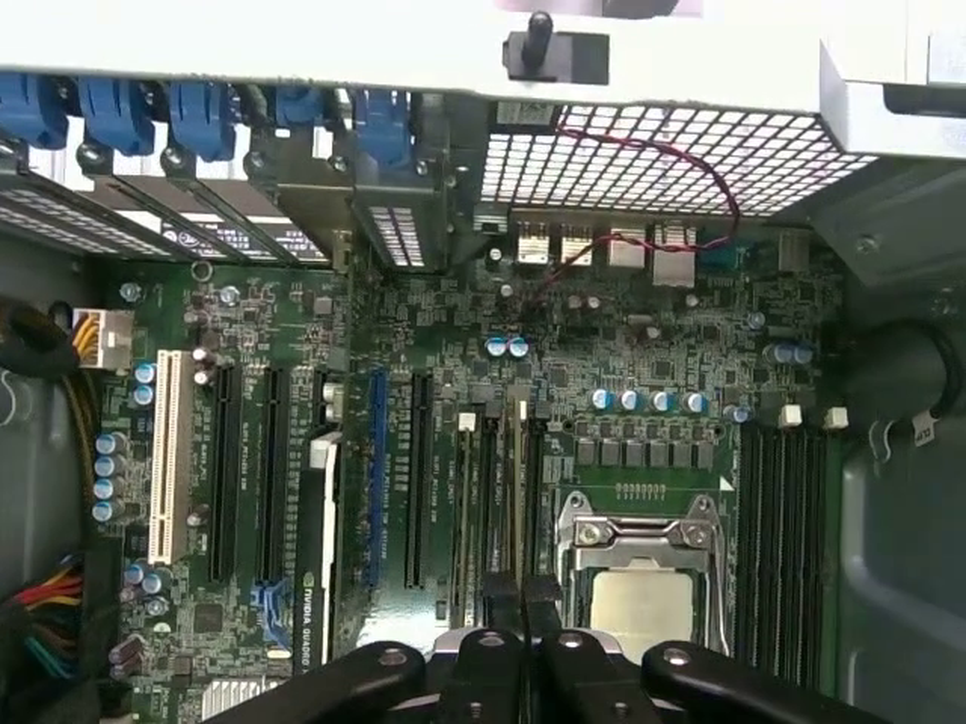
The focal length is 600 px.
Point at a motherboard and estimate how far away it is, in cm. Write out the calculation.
Location: (634, 347)
Opposite edges: (104, 494), (825, 443)
Apparent size = √((825 - 104)² + (494 - 443)²) = 723 px
Physical size ≈ 30.5 cm
Distance from the camera = focal length · physical size / apparent size = 600 · 30.5 / 723 = 25.3 cm
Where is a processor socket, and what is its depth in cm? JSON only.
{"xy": [634, 589], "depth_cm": 25.1}
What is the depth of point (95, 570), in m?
0.229
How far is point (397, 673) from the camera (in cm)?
9.4
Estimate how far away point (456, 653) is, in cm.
10.6
